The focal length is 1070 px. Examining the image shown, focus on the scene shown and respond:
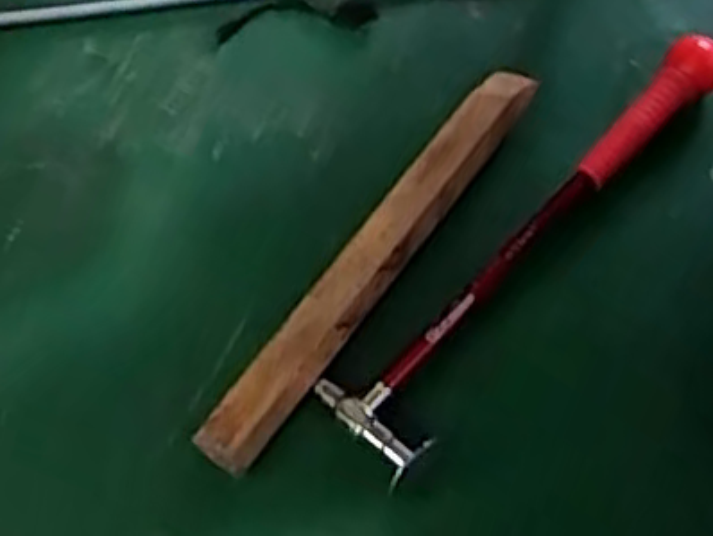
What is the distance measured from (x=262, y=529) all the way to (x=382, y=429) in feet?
0.256

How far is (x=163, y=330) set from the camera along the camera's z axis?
587 millimetres

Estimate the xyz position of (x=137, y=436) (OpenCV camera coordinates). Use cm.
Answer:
(-11.5, 8.9, 56.5)

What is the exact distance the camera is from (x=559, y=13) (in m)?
0.674

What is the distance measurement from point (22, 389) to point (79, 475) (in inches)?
2.32

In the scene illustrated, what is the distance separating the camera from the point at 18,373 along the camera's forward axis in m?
0.582

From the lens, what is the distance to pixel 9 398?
577mm

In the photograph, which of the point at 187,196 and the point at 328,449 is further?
the point at 187,196

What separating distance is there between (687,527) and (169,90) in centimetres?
39.5

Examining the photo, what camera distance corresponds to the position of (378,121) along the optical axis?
62.6 centimetres

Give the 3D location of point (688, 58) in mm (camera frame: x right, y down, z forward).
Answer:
(192, -121, 618)

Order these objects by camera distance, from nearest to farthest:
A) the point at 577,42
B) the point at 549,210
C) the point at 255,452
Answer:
the point at 255,452 < the point at 549,210 < the point at 577,42

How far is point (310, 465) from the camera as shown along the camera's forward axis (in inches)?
21.40

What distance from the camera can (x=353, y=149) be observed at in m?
0.619

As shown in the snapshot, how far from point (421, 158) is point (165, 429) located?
0.668ft

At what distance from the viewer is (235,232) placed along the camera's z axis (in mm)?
611

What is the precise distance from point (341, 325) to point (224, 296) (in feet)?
0.227

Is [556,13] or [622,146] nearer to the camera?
[622,146]

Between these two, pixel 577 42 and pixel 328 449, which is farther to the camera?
pixel 577 42

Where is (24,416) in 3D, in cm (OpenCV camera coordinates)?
(-17.7, 7.9, 57.3)

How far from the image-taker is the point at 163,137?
0.648 meters

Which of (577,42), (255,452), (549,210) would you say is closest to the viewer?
(255,452)

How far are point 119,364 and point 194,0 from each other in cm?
24.4
